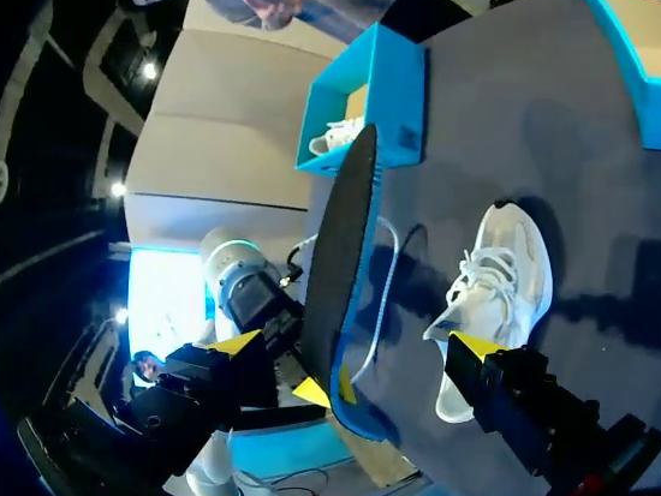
What depth does the camera see the shoe at [498, 272] at? Give it in m. Round it. Just the number. Answer: 0.2
Is the spot at [268, 239] less than 2.8 meters from the camera? (yes/no) Answer: yes
Please report the distance between the lens and the spot at [375, 334]. Give it in m. Round it. Just the number. Answer: 0.5
The spot at [189, 131] or the spot at [327, 456], which one's closer? Answer: spot at [189, 131]
Checking: how far is the spot at [517, 214] from my camera right now? Give it in m. Round it. Just the number. Answer: 0.2
I'm wondering how far the spot at [375, 334] is from the spot at [189, 131]. Give it in m. Round it. Just the number. Answer: 1.9
Taking 3 meters as the threshold, is the spot at [192, 89] beyond it from the camera? (yes/no) Answer: no
From the camera, how far is the spot at [263, 117]? Give it in m. Round it. Just the number. Answer: 1.8
